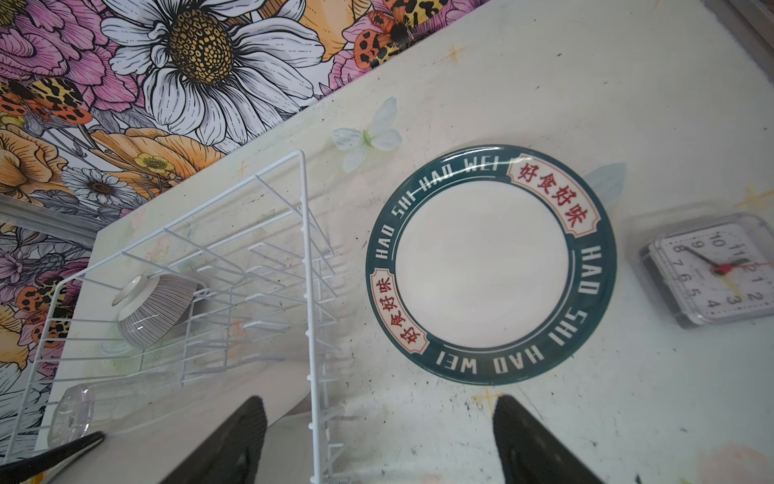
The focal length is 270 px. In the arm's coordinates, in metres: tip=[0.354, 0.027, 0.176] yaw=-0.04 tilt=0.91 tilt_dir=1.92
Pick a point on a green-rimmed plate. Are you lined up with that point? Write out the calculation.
Green-rimmed plate: pixel (482, 268)
Spot straight below the gripper: (454, 383)
Error right in the image ~ 0.029 m
Error up in the image ~ 0.089 m
Image right, in the arm's axes = (cos(yaw), sin(yaw)) = (cos(-0.04), sin(-0.04)) = (0.999, -0.040)
Image up, in the arm's axes = (-sin(yaw), cos(yaw)) = (0.040, 0.999)
Move = error right * image right + error up * image up = 0.029 * (0.999, -0.040) + 0.089 * (0.040, 0.999) = (0.033, 0.088) m
Target = tip + move = (0.354, 0.027) + (0.033, 0.088) = (0.387, 0.115) m
Distance to move = sqrt(0.033**2 + 0.088**2) = 0.094 m
Lined up (within 0.02 m)? 0.094 >= 0.02, so no
